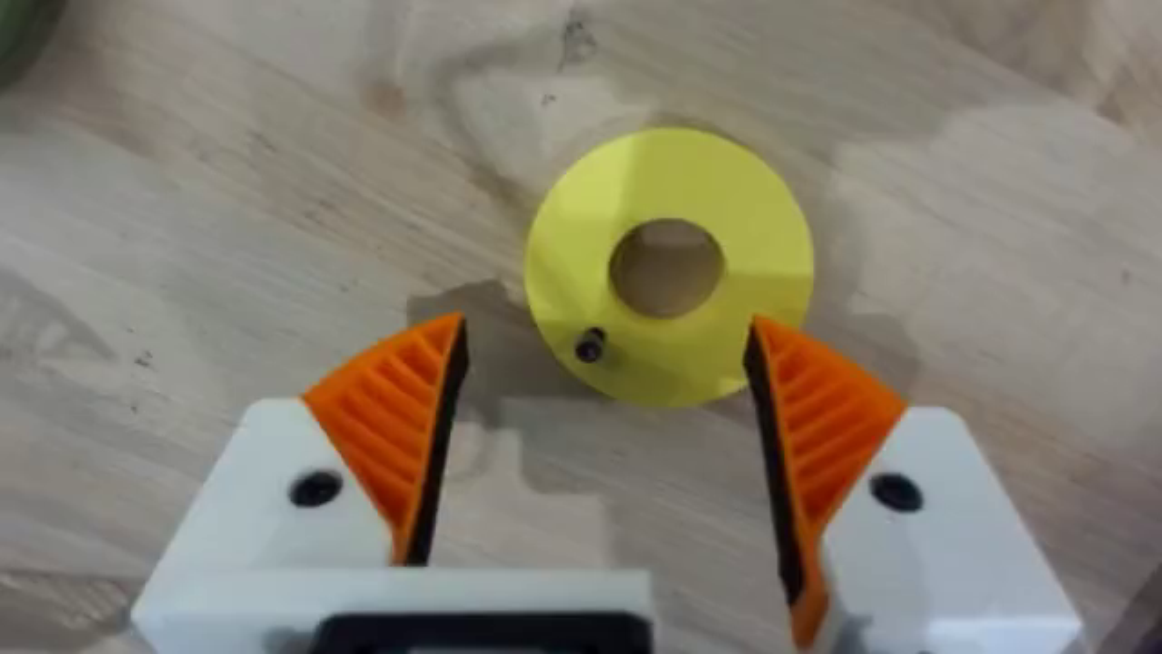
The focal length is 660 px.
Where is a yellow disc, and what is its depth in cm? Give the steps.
Pixel: (663, 173)
Edge pixels: (572, 372), (760, 160)
Size in the image = √((760 − 572)² + (372 − 160)²) = 283 px
Physical size ≈ 9.0 cm
Distance = focal length × physical size ÷ size in the image = 660 × 9.0 ÷ 283 = 21.0 cm
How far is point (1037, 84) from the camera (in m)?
0.21
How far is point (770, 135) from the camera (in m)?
0.21
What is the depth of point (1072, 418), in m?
0.24
